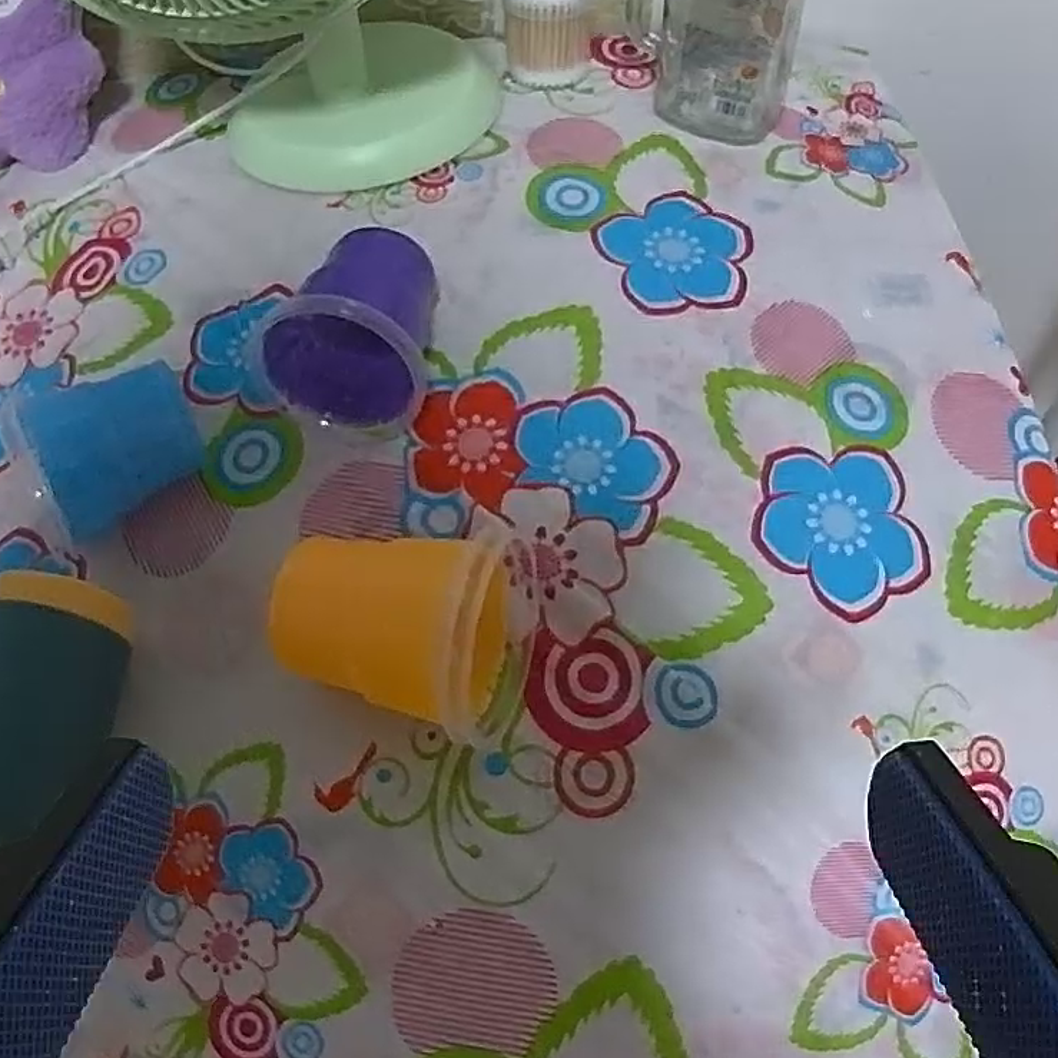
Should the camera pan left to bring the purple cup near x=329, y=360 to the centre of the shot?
yes
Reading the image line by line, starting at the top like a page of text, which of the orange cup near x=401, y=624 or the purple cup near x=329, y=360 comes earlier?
the purple cup
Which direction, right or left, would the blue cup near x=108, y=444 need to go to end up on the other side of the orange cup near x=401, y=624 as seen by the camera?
right
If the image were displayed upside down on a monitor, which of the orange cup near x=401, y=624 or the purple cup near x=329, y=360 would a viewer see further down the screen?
the purple cup
